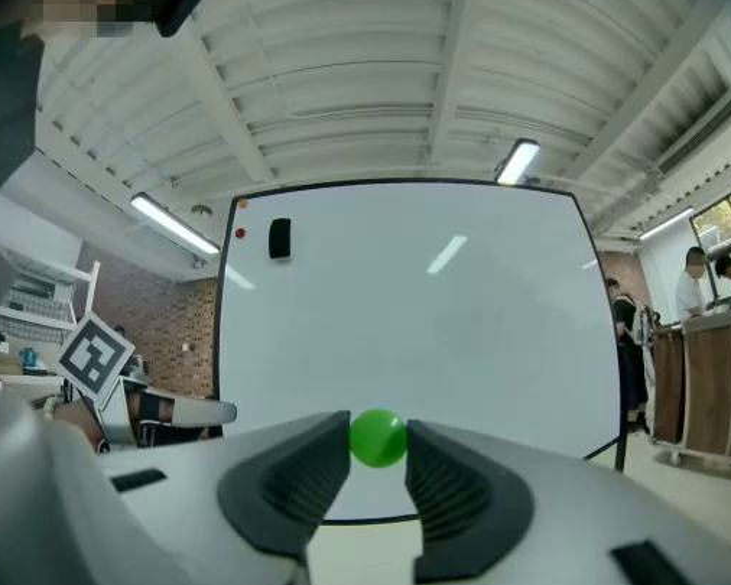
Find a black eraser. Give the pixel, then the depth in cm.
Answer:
(279, 239), 53.0 cm
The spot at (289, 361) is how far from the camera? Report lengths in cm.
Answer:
47.2
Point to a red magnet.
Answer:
(239, 233)
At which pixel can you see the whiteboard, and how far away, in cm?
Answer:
(421, 312), 49.3 cm
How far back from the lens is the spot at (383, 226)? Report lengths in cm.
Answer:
56.1
